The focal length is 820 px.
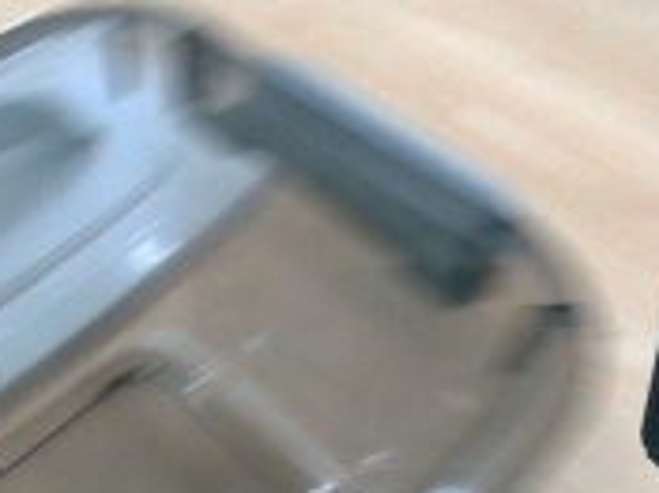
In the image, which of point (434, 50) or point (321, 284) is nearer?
point (321, 284)

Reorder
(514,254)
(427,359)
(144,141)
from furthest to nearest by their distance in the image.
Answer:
1. (144,141)
2. (514,254)
3. (427,359)

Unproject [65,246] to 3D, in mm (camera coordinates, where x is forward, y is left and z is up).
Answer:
(327, 109, 0)

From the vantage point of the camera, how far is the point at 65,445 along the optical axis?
0.27 m

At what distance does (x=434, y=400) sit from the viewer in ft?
0.96

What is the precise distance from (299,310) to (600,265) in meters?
0.12

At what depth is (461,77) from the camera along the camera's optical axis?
409 millimetres

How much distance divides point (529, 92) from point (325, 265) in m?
0.15

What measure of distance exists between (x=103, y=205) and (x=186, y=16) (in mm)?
140

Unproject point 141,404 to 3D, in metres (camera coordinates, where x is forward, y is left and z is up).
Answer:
(0.283, 0.067, -0.056)

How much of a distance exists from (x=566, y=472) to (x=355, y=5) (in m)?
0.27

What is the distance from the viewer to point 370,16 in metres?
0.44

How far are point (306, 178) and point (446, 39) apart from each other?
0.405ft

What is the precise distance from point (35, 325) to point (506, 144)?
218 mm

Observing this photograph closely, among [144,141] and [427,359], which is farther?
[144,141]

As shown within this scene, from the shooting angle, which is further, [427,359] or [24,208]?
[24,208]

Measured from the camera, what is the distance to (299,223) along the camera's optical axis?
34.2 centimetres

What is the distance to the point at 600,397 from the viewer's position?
29.7cm

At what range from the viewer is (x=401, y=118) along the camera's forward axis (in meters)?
0.39

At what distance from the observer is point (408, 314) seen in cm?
31.5

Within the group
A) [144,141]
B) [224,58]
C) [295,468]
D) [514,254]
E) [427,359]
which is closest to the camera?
[295,468]

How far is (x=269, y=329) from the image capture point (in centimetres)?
30.7

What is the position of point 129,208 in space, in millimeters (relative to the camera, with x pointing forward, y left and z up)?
(342, 85, 16)
